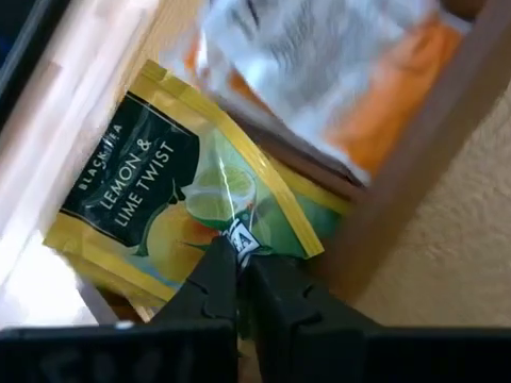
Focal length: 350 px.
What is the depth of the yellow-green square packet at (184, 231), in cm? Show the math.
Actual size ≈ 6.0 cm
Edges: (144, 294), (246, 137)
Apparent size = √((246 − 144)² + (294 − 137)²) = 187 px
Distance = focal length × actual size / apparent size = 350 × 6.0 / 187 = 11.2 cm
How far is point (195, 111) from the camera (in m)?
0.109
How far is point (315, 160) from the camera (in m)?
0.123
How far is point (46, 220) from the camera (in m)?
0.285
